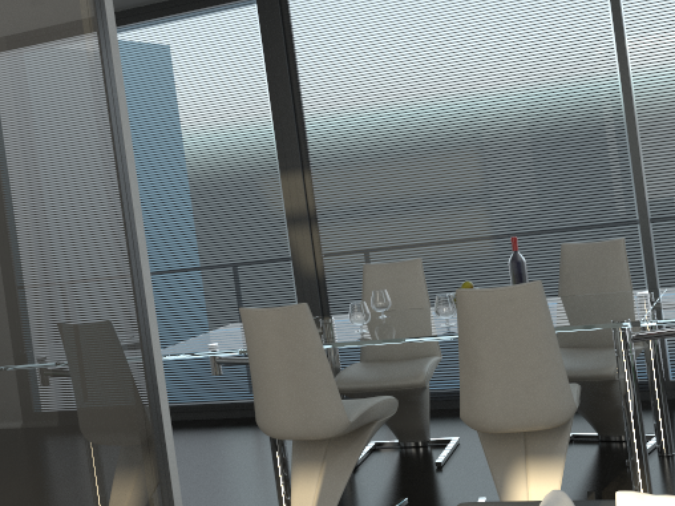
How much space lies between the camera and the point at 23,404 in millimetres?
3198

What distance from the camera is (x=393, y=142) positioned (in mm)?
6958

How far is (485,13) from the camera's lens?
6.67 meters

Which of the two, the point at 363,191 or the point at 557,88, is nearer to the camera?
the point at 557,88

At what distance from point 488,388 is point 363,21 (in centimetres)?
314

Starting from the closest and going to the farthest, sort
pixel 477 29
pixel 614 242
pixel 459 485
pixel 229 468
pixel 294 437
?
pixel 294 437 < pixel 459 485 < pixel 614 242 < pixel 229 468 < pixel 477 29

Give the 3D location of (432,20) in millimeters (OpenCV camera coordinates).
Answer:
(545, -1339, 6789)

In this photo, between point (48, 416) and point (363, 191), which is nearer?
point (48, 416)

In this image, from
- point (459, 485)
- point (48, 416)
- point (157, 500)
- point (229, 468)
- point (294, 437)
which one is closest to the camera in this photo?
point (48, 416)

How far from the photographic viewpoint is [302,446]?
16.7 ft

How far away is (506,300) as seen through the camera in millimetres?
4394

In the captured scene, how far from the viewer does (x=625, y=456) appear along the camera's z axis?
18.1 ft

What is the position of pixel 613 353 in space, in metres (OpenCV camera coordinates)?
(1.23, 0.45, 5.39)

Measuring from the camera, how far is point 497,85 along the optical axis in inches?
265

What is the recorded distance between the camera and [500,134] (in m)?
6.76

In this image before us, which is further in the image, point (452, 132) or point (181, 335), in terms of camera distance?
point (181, 335)

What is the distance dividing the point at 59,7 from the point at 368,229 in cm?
377

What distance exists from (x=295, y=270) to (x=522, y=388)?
2994mm

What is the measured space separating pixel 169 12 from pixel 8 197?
4.40m

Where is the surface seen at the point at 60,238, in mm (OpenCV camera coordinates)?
(-817, -43, 3431)

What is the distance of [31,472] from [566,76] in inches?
168

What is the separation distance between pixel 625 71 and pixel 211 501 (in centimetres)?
316

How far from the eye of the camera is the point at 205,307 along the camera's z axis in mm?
7530
